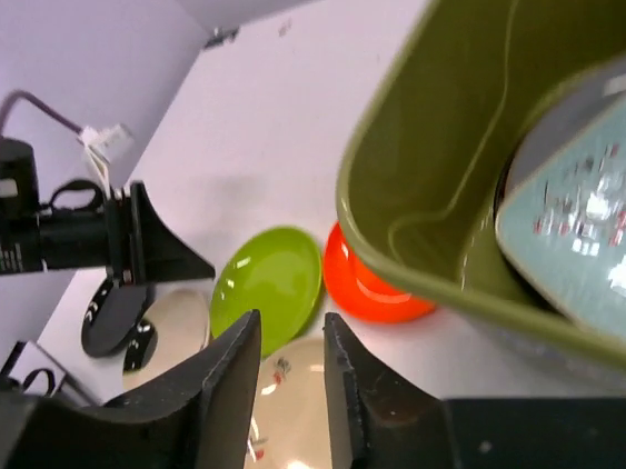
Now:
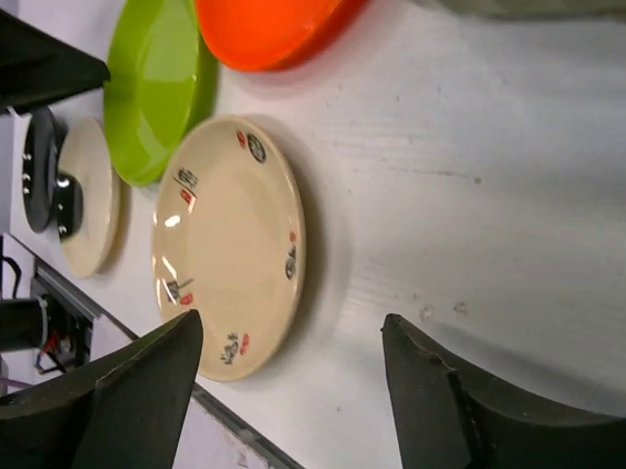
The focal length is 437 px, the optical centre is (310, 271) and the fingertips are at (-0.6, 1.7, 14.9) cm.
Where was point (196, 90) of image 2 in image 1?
[310, 312]
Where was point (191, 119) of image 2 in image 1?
[299, 328]
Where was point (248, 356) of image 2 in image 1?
out of view
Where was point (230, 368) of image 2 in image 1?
out of view
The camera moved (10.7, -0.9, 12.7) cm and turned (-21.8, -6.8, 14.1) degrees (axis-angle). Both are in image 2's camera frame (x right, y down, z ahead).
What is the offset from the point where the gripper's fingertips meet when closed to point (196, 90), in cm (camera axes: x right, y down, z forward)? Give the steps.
Same point in image 1: (310, 312)
Lens distortion: small
Corrected for the turn = (310, 312) rotated by (21.8, 6.8, -14.1) degrees = (352, 135)
Disparity in x = 352 − 196 = 156 px
Pixels from centre = 352 − 310 = 42 px
Depth = (focal length × move right − pixels from centre × move ahead) / disparity = (437 × 10.7 − 42 × 12.7) / 156 = (4675.9 − 533.4) / 156 = 4142.5 / 156 = 26.6 cm
Right of the camera = (x − centre x) × depth / focal length = (196 − 310) × 26.6 / 437 = -6.9 cm
Down from the camera = (y − centre y) × depth / focal length = (90 − 271) × 26.6 / 437 = -11.0 cm
From the fingertips = (right, down, depth) − fingertips = (-6.9, -11.0, 26.6) − (-0.6, 1.7, 14.9) = (-6.3, -12.7, 11.7) cm
Would the fingertips close on that exact spot? no
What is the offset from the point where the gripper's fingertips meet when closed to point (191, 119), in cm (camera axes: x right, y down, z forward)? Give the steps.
Same point in image 1: (299, 328)
Lens distortion: small
Corrected for the turn = (299, 328) rotated by (21.8, 6.8, -14.1) degrees = (345, 155)
Disparity in x = 345 − 191 = 154 px
Pixels from centre = 345 − 310 = 35 px
Depth = (focal length × move right − pixels from centre × move ahead) / disparity = (437 × 10.7 − 35 × 12.7) / 154 = (4675.9 − 444.5) / 154 = 4231.4 / 154 = 27.5 cm
Right of the camera = (x − centre x) × depth / focal length = (191 − 310) × 27.5 / 437 = -7.5 cm
Down from the camera = (y − centre y) × depth / focal length = (119 − 271) × 27.5 / 437 = -9.6 cm
From the fingertips = (right, down, depth) − fingertips = (-7.5, -9.6, 27.5) − (-0.6, 1.7, 14.9) = (-6.9, -11.3, 12.6) cm
Would the fingertips close on that exact spot? no
